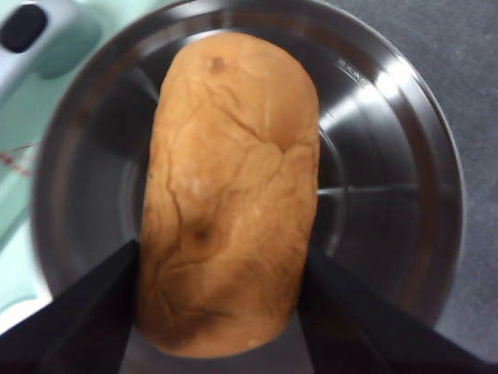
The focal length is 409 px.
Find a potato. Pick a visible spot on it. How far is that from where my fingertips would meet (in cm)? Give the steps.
Where the fingertips would meet: at (217, 252), depth ≈ 12.3 cm
Potato: at (229, 192), depth ≈ 9.8 cm
Ahead = object depth - fingertip depth = 9.8 - 12.3 = -2.5 cm
Right of the fingertips ≈ 0.3 cm
Down from the fingertips ≈ -2.0 cm
Total distance = √(ahead² + right² + down²) = √((-2.5)² + 0.3² + (-2.0)²) = 3.2 cm
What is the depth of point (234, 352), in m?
0.097
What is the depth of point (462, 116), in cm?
30.0
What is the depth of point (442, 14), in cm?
31.2
